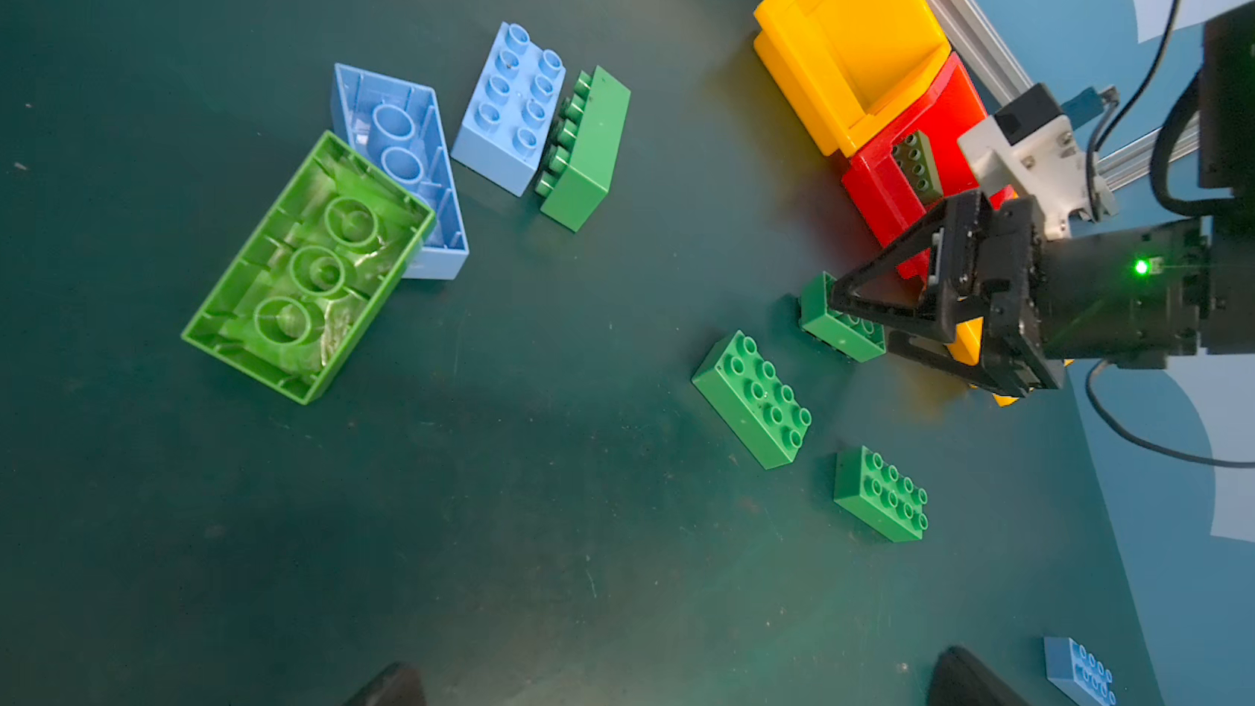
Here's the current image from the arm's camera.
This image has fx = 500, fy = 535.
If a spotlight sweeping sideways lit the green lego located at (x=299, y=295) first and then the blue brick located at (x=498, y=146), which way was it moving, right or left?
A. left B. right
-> B
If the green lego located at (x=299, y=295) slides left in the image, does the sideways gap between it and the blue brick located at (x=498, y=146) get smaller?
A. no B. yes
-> A
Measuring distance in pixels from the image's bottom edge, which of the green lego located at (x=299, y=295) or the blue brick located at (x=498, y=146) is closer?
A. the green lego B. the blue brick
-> A
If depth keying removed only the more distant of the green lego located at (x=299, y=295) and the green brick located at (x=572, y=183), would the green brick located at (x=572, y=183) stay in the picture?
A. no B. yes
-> A
